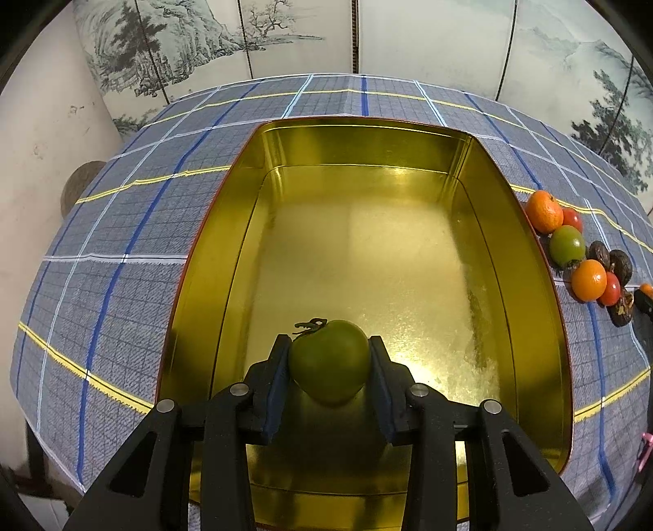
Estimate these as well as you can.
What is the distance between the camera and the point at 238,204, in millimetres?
Depth: 154 mm.
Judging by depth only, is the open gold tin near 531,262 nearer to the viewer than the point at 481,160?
yes
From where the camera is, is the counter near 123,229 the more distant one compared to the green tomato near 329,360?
yes
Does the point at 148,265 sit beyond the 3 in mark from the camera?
yes
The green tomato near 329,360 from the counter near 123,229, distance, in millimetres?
Just about 242 mm.
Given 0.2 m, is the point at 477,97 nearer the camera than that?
no
